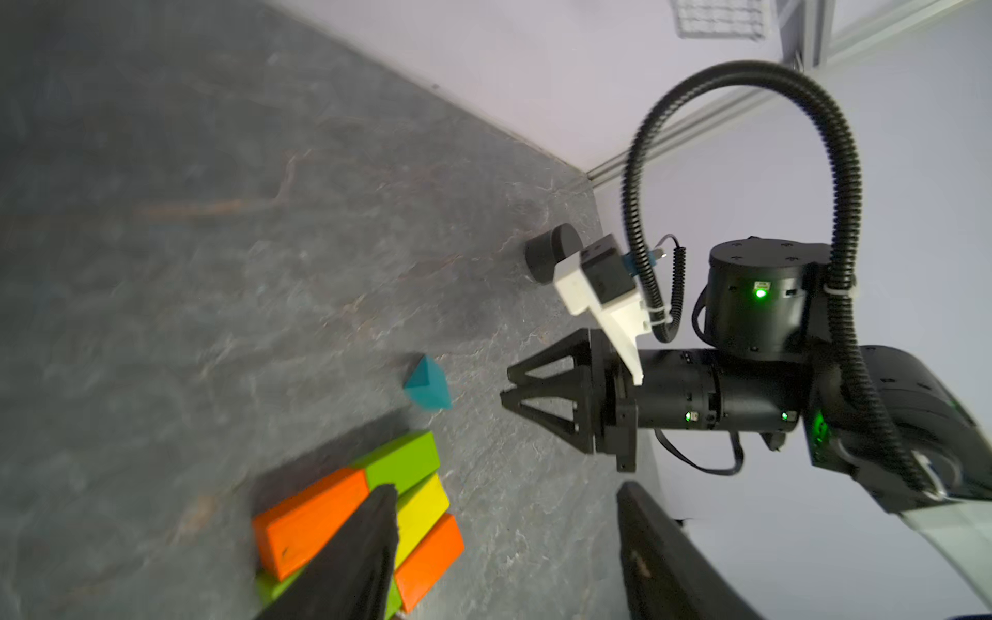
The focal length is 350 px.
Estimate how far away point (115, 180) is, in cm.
20.0
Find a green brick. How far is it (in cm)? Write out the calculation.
Pixel: (404, 461)
Endpoints: (368, 484), (435, 445)
Apparent size = sqrt((435 - 368)^2 + (484 - 445)^2) = 78 px
Actual size: about 5.6 cm
Depth = focal length * actual size / apparent size = 350 * 5.6 / 78 = 25.1 cm
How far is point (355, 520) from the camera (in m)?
0.08
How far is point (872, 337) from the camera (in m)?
0.55
